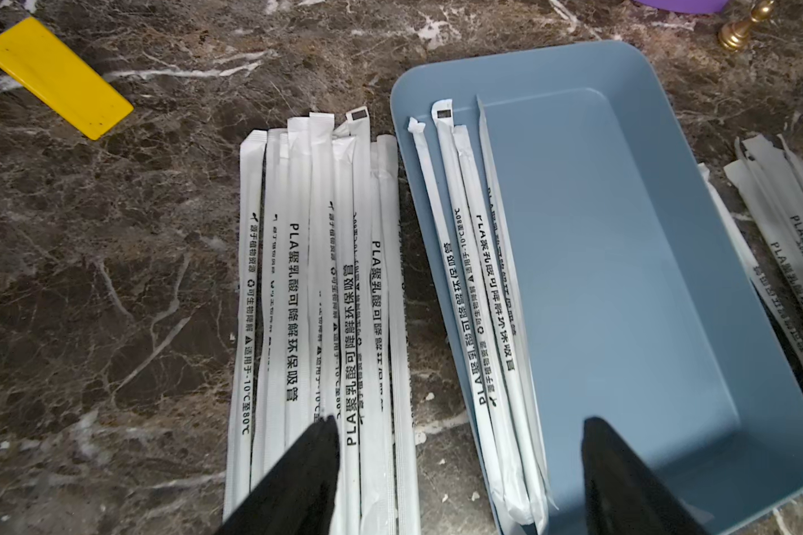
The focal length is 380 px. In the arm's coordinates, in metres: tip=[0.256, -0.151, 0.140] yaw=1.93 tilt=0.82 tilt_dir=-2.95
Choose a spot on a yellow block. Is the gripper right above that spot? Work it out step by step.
Yellow block: pixel (26, 50)
Where the gripper would land: (410, 395)
Gap right in the image ≈ -0.214 m
Gap up in the image ≈ 0.164 m
Image right, in the arm's axes = (cos(yaw), sin(yaw)) = (cos(1.93), sin(1.93)) = (-0.352, 0.936)
Image up, in the arm's axes = (-sin(yaw), cos(yaw)) = (-0.936, -0.352)
Move = gap right × image right + gap up × image up = -0.214 × (-0.352, 0.936) + 0.164 × (-0.936, -0.352) = (-0.078, -0.258) m
Goal = tip + move = (0.256, -0.151) + (-0.078, -0.258) = (0.178, -0.409) m
Length of the move = √((-0.078)² + (-0.258)²) = 0.270 m
Lined up (within 0.02 m)? 0.270 ≥ 0.02, so no
